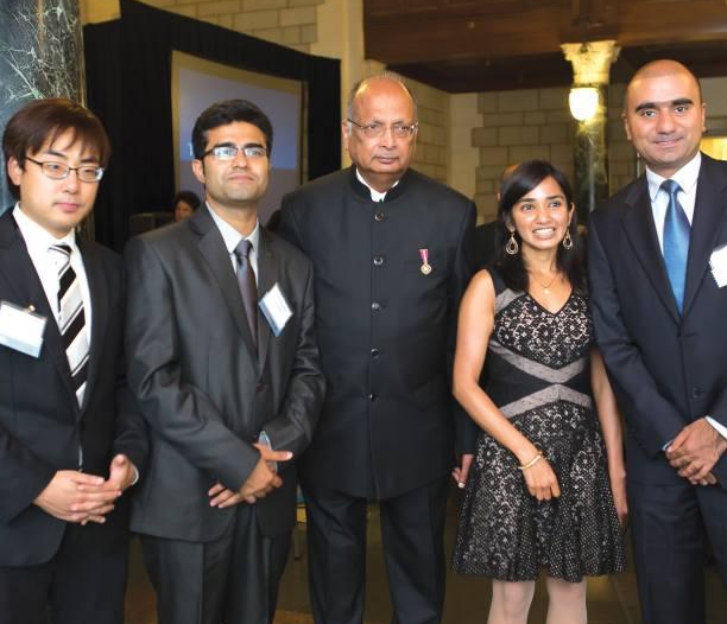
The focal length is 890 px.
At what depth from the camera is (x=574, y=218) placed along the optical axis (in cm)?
254

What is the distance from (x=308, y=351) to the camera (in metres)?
2.39

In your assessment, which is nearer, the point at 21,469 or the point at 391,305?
the point at 21,469

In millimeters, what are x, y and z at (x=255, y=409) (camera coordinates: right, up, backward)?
(-266, -243, -2206)

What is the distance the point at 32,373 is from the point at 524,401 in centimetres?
126

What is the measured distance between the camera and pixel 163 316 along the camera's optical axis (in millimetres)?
2122

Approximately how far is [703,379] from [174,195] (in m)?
4.99

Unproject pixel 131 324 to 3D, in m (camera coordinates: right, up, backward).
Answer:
(-0.55, -0.03, -2.12)

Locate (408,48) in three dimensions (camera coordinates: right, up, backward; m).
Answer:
(0.41, 2.44, -8.24)

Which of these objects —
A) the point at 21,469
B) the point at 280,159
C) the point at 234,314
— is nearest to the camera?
the point at 21,469

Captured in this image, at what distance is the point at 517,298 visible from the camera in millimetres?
2433

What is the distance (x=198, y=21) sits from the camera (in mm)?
6933

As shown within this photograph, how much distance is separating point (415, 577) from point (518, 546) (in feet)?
1.26

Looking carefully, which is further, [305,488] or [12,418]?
[305,488]

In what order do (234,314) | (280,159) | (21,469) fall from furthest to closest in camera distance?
1. (280,159)
2. (234,314)
3. (21,469)

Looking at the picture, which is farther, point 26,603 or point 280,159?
point 280,159

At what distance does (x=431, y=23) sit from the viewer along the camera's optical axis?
8.11m

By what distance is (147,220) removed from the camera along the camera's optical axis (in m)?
5.77

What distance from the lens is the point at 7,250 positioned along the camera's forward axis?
6.26ft

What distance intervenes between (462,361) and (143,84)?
4.61 meters

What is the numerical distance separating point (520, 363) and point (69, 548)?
4.04ft

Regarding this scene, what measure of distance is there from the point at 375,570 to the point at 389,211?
193 centimetres

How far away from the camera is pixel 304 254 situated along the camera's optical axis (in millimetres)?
2520
